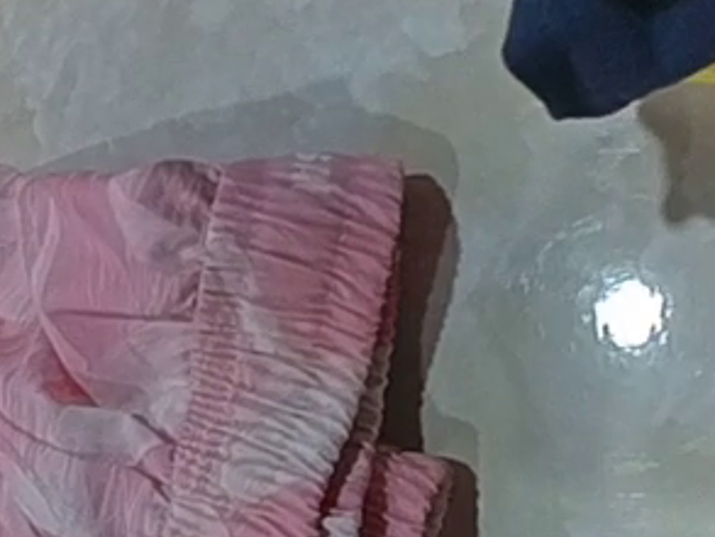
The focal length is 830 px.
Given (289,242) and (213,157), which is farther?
(213,157)

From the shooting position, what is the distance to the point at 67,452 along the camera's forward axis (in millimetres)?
224

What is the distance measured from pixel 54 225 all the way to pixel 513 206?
138 millimetres

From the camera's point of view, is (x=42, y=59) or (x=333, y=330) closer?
(x=333, y=330)

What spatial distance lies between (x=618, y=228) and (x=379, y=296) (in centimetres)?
5.6

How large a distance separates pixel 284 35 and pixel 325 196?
0.073 metres

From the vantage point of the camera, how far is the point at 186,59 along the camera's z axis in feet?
0.835

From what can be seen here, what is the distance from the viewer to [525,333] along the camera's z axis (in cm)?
18.7

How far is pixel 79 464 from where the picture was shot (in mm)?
220

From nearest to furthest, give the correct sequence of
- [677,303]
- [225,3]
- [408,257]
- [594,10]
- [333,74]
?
[594,10] < [677,303] < [408,257] < [333,74] < [225,3]

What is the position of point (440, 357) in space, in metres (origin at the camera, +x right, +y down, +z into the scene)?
(0.020, 0.021, 0.196)

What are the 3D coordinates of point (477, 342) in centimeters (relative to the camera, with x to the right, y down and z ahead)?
(2.8, 1.7, 19.2)

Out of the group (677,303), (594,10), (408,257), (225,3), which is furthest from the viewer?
(225,3)

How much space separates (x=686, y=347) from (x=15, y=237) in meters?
0.207

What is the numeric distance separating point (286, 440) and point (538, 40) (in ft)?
0.322

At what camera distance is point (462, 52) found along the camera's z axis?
0.207 meters

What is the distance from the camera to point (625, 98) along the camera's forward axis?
0.403 feet

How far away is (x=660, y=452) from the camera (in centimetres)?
16.7

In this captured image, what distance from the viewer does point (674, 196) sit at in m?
0.175

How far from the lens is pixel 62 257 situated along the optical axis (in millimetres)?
238

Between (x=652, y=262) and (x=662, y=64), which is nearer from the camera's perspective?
(x=662, y=64)

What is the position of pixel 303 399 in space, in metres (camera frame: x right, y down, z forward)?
(-0.011, 0.027, 0.174)

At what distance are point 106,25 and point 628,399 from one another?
215 mm
